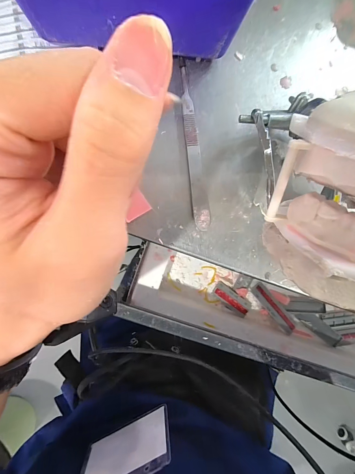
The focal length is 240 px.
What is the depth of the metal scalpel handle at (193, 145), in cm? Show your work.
Edge pixels: (179, 59), (205, 230)
Real size: about 13.0 cm
Size in pixels = sqrt((205 - 179)^2 + (230 - 59)^2) = 173 px
Depth = focal length * real size / size in pixels = 240 * 13.0 / 173 = 18.0 cm
